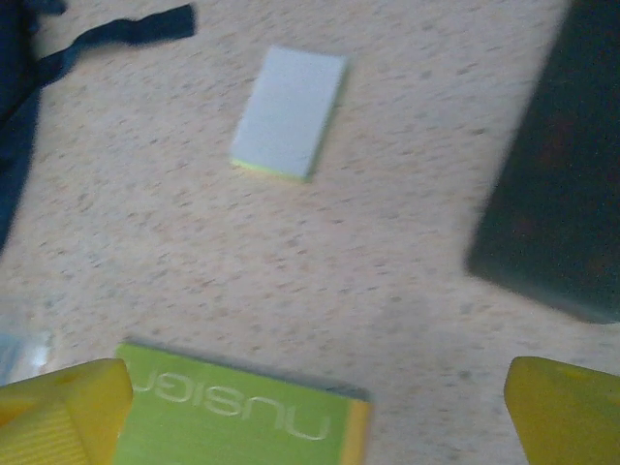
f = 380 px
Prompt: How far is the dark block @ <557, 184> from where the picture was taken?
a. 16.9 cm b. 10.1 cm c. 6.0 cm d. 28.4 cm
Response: a.

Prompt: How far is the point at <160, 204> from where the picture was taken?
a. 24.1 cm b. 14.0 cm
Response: a.

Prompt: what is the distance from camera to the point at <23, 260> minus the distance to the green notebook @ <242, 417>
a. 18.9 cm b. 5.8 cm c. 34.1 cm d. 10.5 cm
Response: b.

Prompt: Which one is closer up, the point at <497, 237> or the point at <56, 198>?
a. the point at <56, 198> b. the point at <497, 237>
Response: b.

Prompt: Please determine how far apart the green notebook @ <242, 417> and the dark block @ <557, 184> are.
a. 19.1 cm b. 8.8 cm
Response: a.

